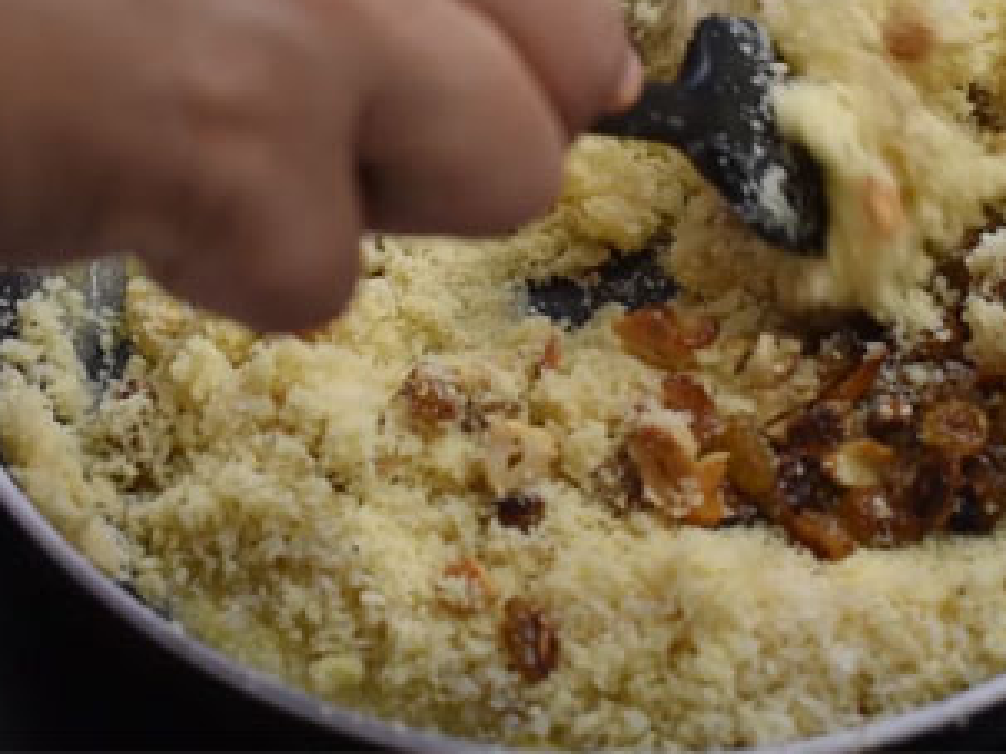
- Estimate, in the real 3D scene, the distance from pixel [698, 283] to the black spatula near [735, 131]. No need to be exact.
- 5 centimetres
- Estimate how far from the lens the black spatula is.
A. 74 centimetres
B. 35 centimetres
C. 24 centimetres
D. 51 centimetres
- D
- Could you check if pixel [698, 283] is closer to the camera than 30 centimetres?
A. No
B. Yes
- A
- is the camera less than 90 centimetres away from pixel [752, 400]
A. Yes
B. No
- A
- How far is pixel [230, 214] from where the picture was taken?
A. 39 centimetres
B. 303 centimetres
C. 78 centimetres
D. 153 centimetres
- A
- what depth is pixel [984, 111] at
A. 22 centimetres
B. 56 centimetres
C. 35 centimetres
- B
